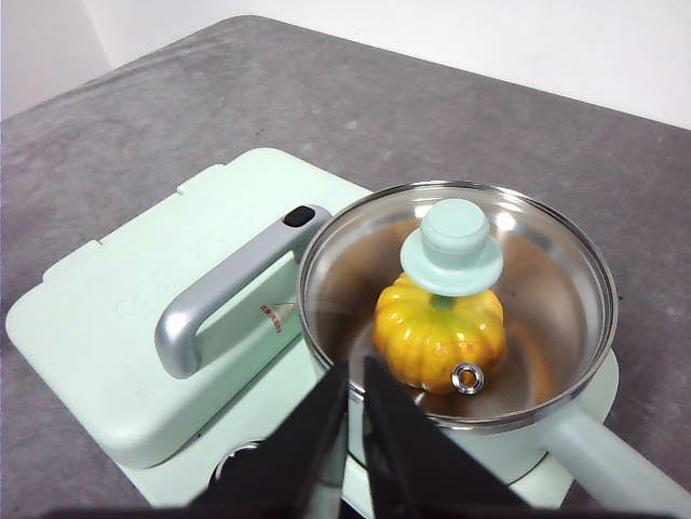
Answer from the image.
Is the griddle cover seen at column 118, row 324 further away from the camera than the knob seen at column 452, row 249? yes
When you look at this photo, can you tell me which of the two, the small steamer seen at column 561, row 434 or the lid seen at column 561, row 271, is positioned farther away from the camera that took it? the lid
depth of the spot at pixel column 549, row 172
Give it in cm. 53.4 centimeters
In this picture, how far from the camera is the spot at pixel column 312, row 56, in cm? 78.1 centimeters
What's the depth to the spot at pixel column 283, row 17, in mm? 896 millimeters
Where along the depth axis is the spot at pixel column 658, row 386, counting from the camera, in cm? 35.4 centimeters
